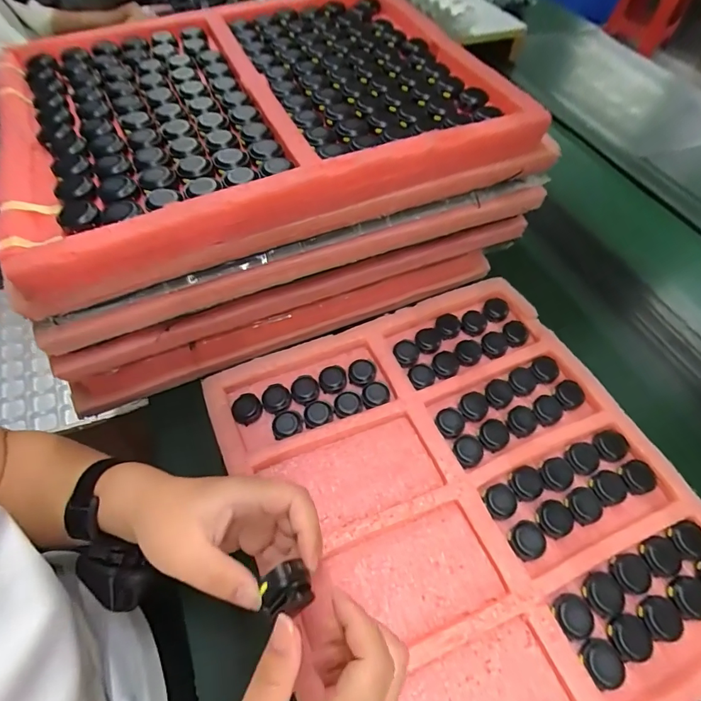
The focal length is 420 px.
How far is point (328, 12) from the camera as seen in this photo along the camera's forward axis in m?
0.52

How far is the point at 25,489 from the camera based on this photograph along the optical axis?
1.164 feet

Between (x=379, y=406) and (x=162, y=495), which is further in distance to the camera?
(x=379, y=406)

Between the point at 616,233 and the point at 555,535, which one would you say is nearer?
the point at 555,535

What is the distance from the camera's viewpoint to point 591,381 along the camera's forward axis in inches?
17.29

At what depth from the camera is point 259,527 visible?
0.28m

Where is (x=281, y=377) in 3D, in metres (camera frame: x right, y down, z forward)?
(-0.075, 0.030, 0.464)

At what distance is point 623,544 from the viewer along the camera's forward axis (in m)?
0.35

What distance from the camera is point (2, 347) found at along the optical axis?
79.5cm

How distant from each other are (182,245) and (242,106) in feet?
0.58

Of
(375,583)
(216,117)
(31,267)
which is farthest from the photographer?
(216,117)

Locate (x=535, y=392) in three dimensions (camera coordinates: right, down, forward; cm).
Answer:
(19.5, 4.4, 43.9)

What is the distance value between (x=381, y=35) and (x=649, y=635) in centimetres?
62.7

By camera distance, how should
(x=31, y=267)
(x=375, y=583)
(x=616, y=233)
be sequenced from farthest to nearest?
(x=616, y=233)
(x=375, y=583)
(x=31, y=267)

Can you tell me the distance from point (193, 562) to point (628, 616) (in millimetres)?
331

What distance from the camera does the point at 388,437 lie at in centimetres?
42.5

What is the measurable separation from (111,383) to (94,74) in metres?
0.33

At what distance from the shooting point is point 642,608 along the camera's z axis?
1.083ft

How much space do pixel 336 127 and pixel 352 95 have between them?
60 millimetres

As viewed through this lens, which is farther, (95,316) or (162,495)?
(95,316)

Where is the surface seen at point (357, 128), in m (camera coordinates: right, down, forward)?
(0.006, -0.200, 0.381)

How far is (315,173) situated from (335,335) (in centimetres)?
18.9

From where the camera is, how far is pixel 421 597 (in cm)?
34.6
